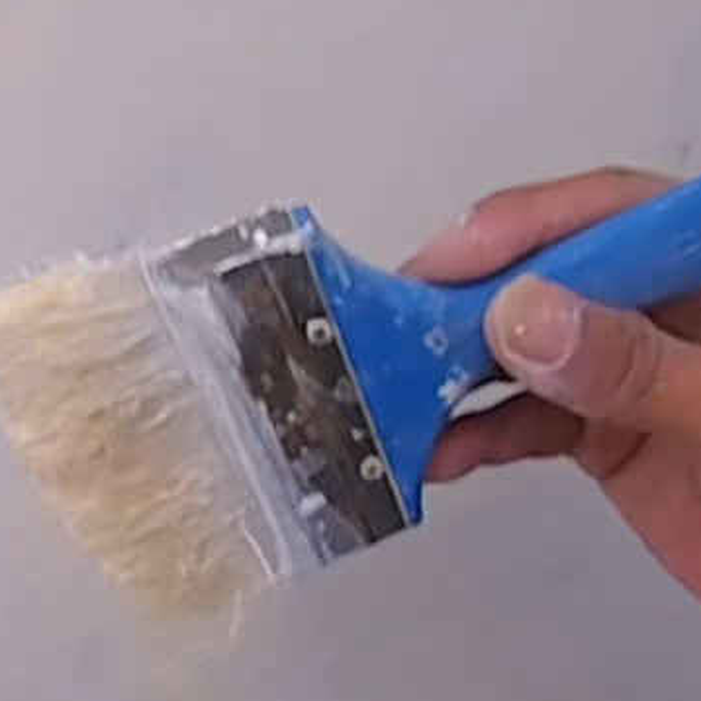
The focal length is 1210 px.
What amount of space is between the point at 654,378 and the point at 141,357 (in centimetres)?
9.2

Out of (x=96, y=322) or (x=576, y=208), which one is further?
(x=576, y=208)

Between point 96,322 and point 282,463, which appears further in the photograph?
point 282,463

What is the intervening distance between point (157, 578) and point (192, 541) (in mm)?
11

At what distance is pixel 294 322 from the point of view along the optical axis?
0.218 metres

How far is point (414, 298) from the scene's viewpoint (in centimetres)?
22.4

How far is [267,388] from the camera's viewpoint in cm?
22.2

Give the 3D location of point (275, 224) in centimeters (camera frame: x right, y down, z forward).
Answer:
(-1.3, -2.2, 21.2)

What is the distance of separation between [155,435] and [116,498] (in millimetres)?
15

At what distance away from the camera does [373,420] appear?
0.757 feet

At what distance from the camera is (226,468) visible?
0.227 m

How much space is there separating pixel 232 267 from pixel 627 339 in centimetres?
7.4

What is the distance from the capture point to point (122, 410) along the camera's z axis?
0.214 meters

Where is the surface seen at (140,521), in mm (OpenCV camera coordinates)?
(-39, 31, 227)

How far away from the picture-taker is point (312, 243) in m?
0.212

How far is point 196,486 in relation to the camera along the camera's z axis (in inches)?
8.92

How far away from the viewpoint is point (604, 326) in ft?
0.732

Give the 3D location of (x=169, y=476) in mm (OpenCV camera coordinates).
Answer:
(-33, 23, 223)

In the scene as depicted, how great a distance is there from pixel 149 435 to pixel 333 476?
1.47 inches

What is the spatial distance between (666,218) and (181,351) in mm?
95
